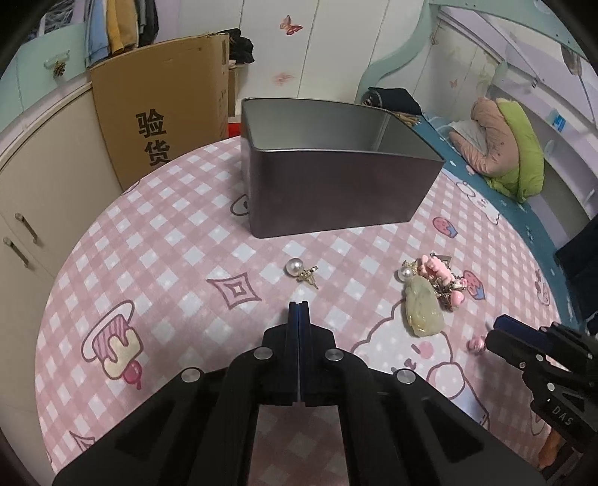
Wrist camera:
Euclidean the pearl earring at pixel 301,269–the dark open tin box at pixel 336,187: 0.057 m
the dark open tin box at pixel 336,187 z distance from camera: 0.139 m
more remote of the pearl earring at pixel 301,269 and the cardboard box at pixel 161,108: the cardboard box
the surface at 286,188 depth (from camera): 0.130 m
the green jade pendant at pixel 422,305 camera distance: 0.137 m
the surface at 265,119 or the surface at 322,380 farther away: the surface at 265,119
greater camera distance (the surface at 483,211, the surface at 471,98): the surface at 471,98
